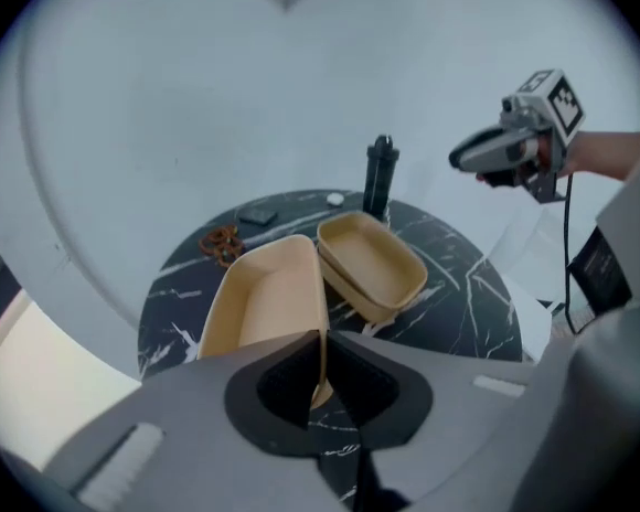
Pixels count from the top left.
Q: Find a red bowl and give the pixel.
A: I can't find the red bowl in this picture.
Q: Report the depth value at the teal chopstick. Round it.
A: This image doesn't seem to have a teal chopstick in it.
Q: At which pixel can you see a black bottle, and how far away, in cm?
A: 380,176, 41 centimetres
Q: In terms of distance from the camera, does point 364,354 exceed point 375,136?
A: no
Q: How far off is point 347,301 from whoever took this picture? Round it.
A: about 25 centimetres
